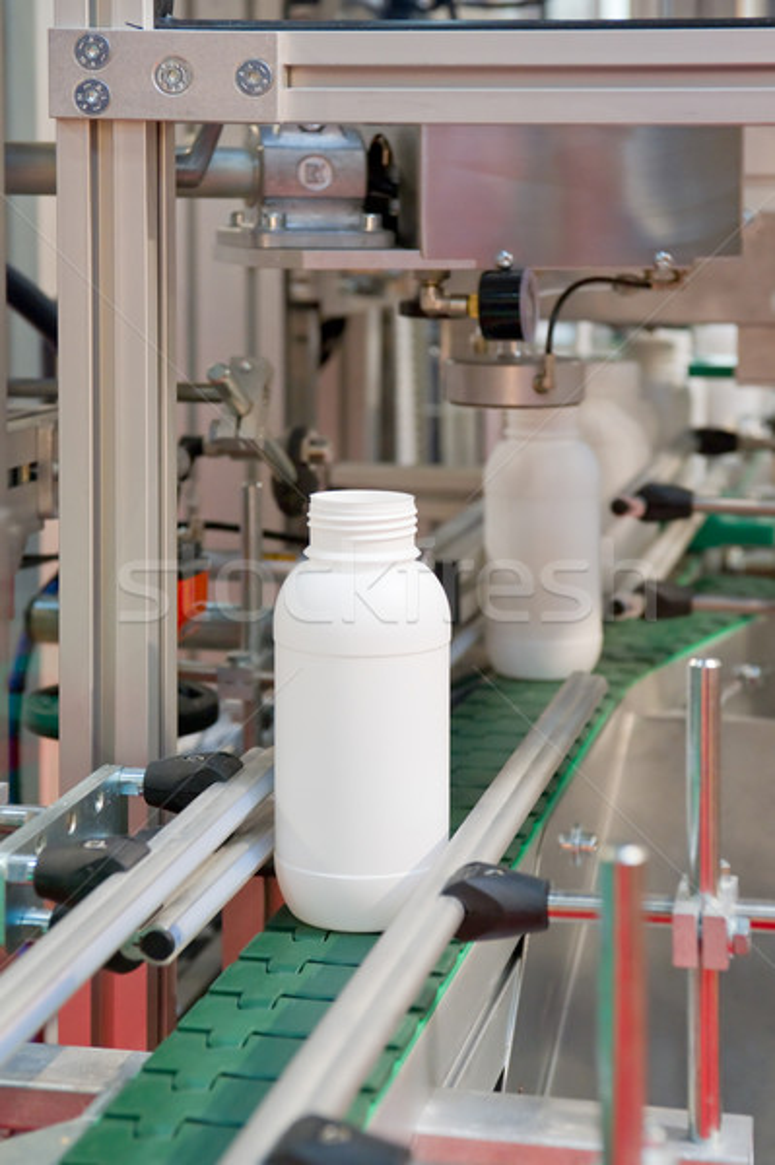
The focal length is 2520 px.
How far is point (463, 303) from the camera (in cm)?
190.6
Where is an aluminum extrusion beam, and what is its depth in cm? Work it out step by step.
Position in the image: (412, 938)
Endpoints: (253, 1164), (595, 678)
Size in pixels = √((595 − 253)² + (1164 − 678)²) = 594 px
Physical size ≈ 30.4 cm
Depth = focal length × physical size / size in pixels = 2520 × 30.4 / 594 = 129.0 cm
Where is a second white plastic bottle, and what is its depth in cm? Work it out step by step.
Position in the image: (360, 715)
Endpoints: (352, 929), (368, 494)
Size in pixels = √((368 − 352)² + (929 − 494)²) = 435 px
Physical size ≈ 25.1 cm
Depth = focal length × physical size / size in pixels = 2520 × 25.1 / 435 = 145.4 cm
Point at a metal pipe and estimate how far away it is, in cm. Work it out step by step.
Position in the image: (702, 886)
Endpoints: (702, 661), (706, 1138)
Size in pixels = √((706 − 702)² + (1138 − 661)²) = 477 px
Physical size ≈ 25.5 cm
Depth = focal length × physical size / size in pixels = 2520 × 25.5 / 477 = 134.7 cm
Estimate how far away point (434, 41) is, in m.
1.554
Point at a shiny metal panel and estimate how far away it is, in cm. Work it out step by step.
Position in the image: (577, 195)
Endpoints: (426, 195), (737, 191)
Size in pixels = √((737 − 426)² + (195 − 191)²) = 311 px
Physical size ≈ 21.2 cm
Depth = focal length × physical size / size in pixels = 2520 × 21.2 / 311 = 171.8 cm
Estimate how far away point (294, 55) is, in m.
1.566
